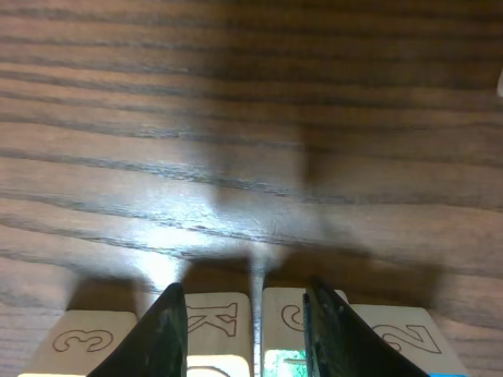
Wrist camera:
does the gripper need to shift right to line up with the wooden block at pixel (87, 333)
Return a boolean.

false

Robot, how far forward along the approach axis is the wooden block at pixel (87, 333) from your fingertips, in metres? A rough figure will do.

0.02 meters

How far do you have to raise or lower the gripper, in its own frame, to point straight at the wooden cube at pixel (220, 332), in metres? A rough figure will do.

0.02 meters down

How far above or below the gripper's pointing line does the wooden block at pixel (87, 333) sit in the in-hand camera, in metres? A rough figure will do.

0.03 meters down

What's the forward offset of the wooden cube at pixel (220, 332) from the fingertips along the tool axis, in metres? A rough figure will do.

0.01 meters

